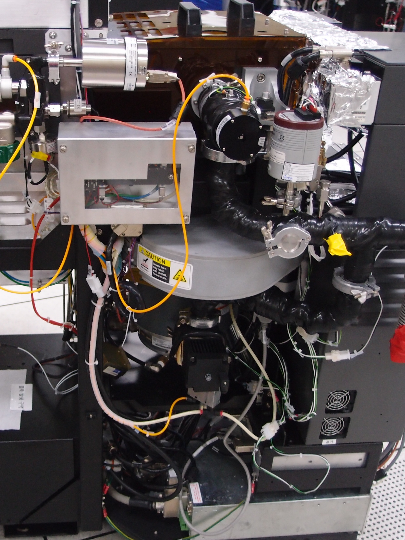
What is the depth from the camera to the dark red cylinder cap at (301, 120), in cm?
115.3
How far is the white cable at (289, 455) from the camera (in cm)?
148.2
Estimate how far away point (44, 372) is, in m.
1.764
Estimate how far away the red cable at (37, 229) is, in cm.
130.1
